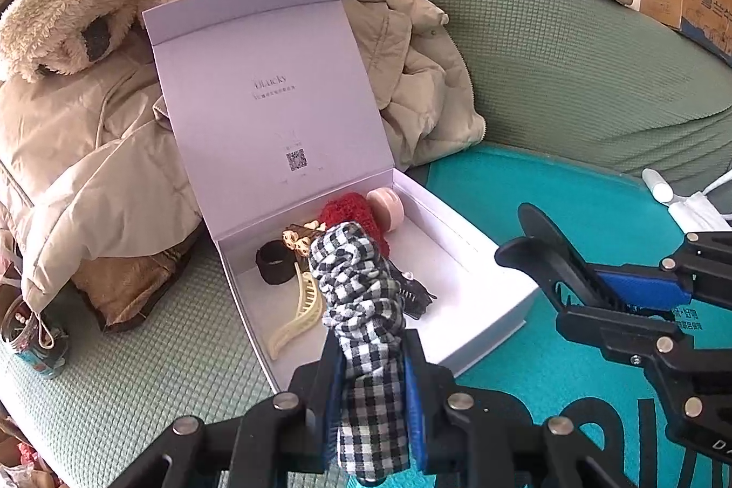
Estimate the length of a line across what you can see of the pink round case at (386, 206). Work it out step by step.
Physical span: about 5.0 cm
Edges: (378, 188), (397, 229)
Apparent span = sqrt((397 - 378)^2 + (229 - 188)^2) = 45 px
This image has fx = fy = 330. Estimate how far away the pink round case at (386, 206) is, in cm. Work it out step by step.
Depth = focal length * physical span / apparent span = 330 * 5.0 / 45 = 36.7 cm
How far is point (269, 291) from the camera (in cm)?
33.9
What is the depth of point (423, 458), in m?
0.069
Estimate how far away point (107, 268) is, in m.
0.294
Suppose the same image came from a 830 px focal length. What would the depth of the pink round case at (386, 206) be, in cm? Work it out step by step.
Depth = focal length * physical span / apparent span = 830 * 5.0 / 45 = 92.2 cm
